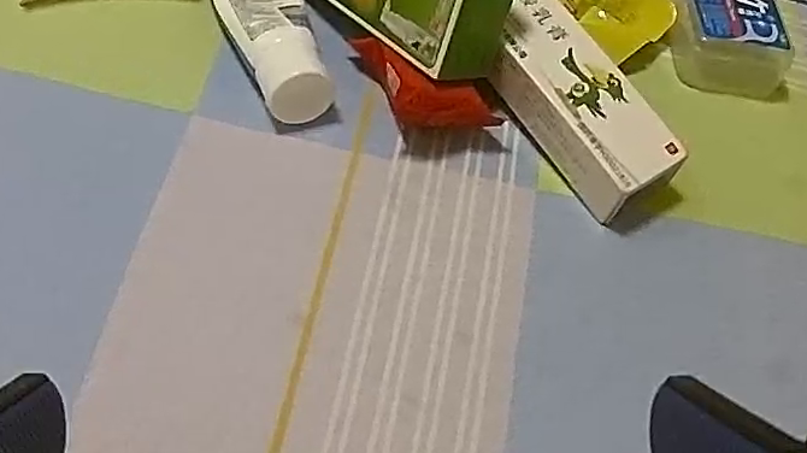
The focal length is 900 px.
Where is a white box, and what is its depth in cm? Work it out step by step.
Position in the image: (558, 82)
Edge pixels: (526, 132), (611, 62)
Size in the image = √((611 − 526)² + (132 − 62)²) = 110 px
True size ≈ 4.7 cm
Depth = focal length × true size ÷ size in the image = 900 × 4.7 ÷ 110 = 38.5 cm
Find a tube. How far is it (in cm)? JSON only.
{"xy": [257, 0], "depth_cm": 40.0}
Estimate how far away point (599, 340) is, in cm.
32.7
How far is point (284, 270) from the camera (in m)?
0.332
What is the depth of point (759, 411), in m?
0.312
